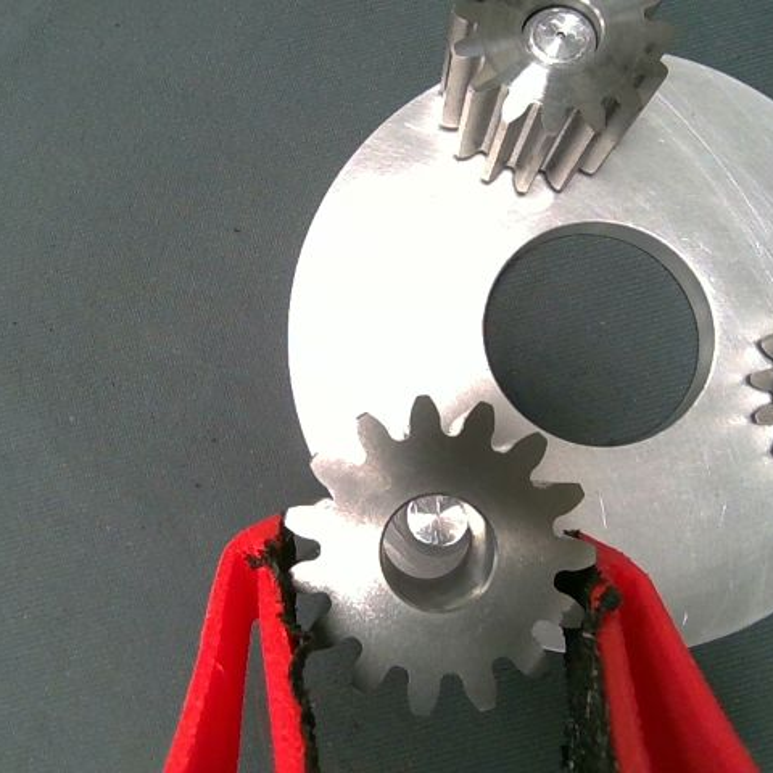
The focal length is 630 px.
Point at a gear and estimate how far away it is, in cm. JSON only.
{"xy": [548, 84], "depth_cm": 11.5}
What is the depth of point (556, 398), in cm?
14.2
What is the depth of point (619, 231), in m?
0.143
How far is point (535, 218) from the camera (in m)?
0.140
